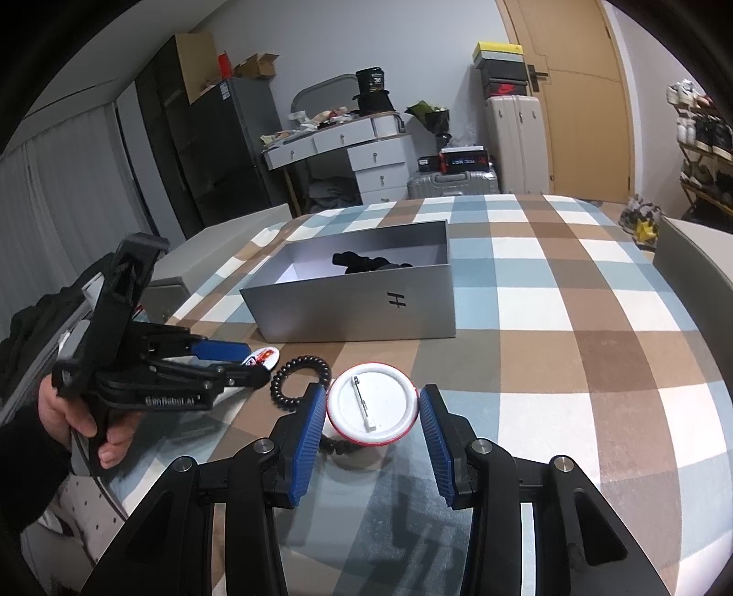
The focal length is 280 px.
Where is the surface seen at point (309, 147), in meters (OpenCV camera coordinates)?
(-0.410, -1.076, 1.519)

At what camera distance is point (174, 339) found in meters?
0.201

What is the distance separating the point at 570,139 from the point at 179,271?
2.292 meters

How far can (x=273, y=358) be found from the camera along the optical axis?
235 mm

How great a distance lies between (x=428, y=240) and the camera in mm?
266

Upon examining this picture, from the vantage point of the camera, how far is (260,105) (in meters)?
1.576

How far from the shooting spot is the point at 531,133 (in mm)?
1079

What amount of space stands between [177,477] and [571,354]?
0.755ft

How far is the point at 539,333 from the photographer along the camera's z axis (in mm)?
194

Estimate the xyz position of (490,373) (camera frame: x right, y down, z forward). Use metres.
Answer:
(0.079, 0.038, 0.179)

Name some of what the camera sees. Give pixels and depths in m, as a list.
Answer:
- pin-back badge (372, 408): 0.119 m

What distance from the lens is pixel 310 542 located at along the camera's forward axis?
0.371ft

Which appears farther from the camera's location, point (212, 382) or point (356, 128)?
point (356, 128)

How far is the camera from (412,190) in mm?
1330

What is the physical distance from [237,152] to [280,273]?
1.954 metres

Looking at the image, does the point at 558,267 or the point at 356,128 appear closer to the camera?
the point at 558,267

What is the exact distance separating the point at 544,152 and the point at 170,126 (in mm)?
2876

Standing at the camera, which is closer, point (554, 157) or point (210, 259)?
point (210, 259)
